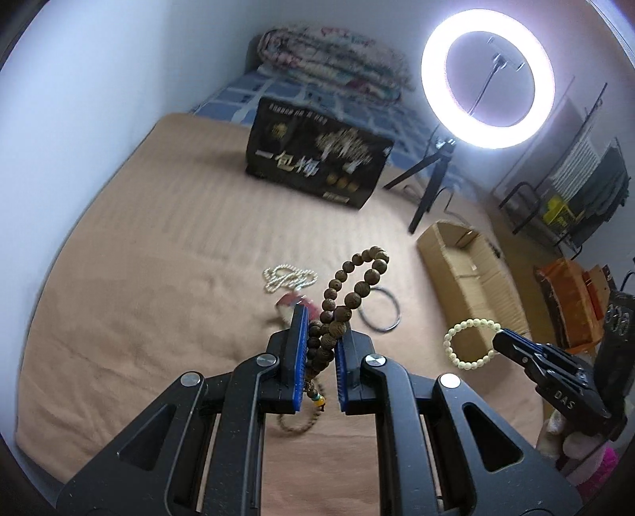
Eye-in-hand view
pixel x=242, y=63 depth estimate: 76.9 centimetres.
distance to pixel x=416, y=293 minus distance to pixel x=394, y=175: -21.9 centimetres.
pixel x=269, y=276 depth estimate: 32.1 centimetres.
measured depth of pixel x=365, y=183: 41.6 centimetres.
